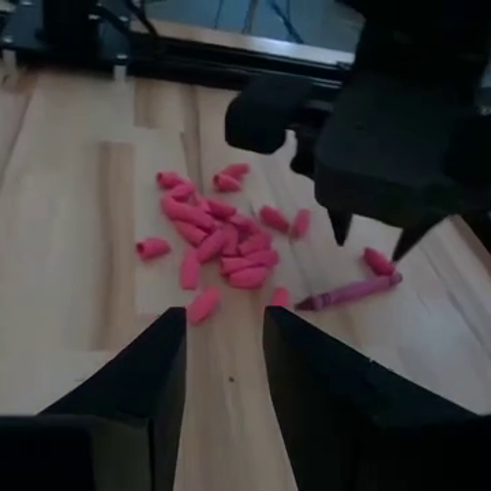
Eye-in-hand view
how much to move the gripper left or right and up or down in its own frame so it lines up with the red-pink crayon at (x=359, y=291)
right: 106 millimeters; down: 76 millimeters
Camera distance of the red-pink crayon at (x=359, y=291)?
approximately 299 millimeters
